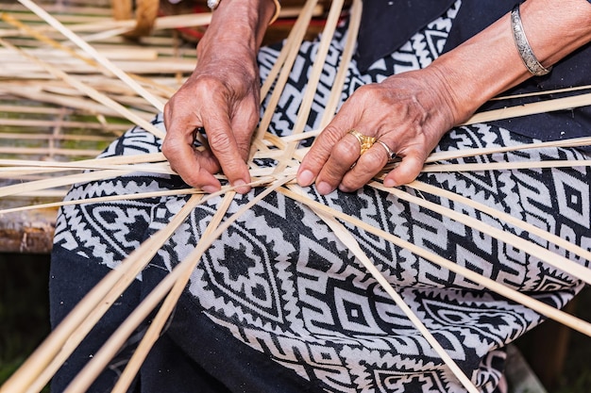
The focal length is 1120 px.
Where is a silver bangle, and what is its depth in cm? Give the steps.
Position in the image: (525, 45)
Edges: (511, 10), (538, 75)
Span in the image = sqrt((538 - 511)^2 + (75 - 10)^2) = 70 px
True span ≈ 6.0 cm
Depth = focal length * true span / span in the image = 1120 * 6.0 / 70 = 96.0 cm
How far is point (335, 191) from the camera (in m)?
0.940
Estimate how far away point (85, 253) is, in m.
0.929
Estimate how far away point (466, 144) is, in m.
0.987
